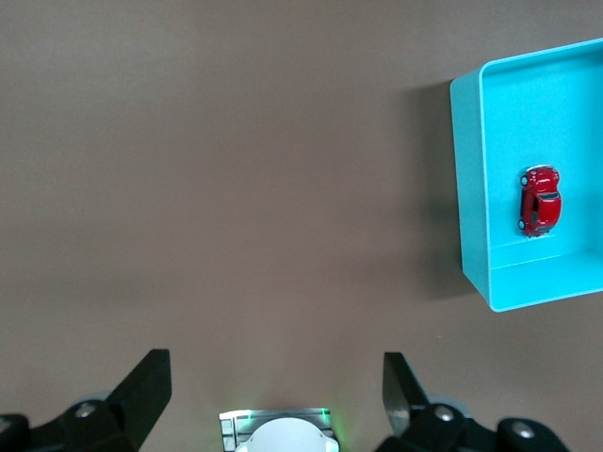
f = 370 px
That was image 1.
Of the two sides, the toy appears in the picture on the right.
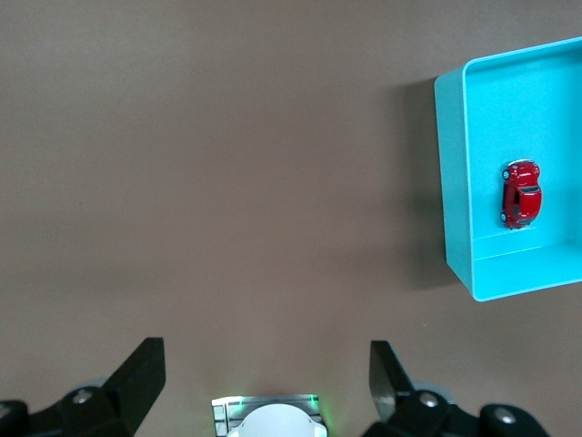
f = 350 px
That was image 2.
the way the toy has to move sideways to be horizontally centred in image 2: left.
